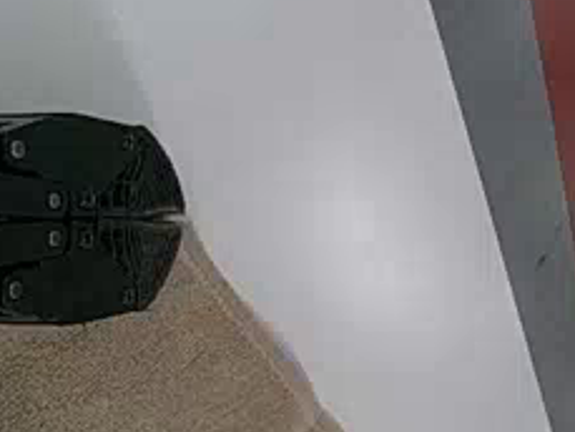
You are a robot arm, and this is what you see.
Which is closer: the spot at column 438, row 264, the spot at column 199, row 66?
spot at column 199, row 66
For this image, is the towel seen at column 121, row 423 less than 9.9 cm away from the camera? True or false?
False.
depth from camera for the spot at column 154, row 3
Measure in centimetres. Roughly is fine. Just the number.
22
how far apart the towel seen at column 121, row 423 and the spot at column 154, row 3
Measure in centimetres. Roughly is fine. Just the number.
17
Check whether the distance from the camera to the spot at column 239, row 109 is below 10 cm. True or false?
False.
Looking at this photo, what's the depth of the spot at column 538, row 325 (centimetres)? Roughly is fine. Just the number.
218
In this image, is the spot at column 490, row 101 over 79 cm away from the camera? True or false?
True.
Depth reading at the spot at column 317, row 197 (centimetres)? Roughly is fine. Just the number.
28
